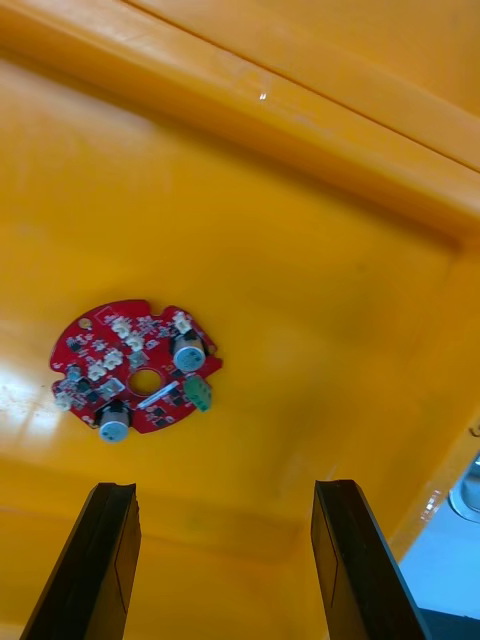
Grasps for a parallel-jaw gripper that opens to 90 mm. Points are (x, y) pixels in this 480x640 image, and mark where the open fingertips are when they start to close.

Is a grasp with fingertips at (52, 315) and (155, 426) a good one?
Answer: Yes

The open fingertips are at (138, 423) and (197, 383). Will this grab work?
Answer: No

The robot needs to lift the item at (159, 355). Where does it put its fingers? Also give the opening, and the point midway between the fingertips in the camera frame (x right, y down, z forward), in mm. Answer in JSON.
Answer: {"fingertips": [[49, 311], [131, 433]], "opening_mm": 89, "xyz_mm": [-79, 38, 225]}

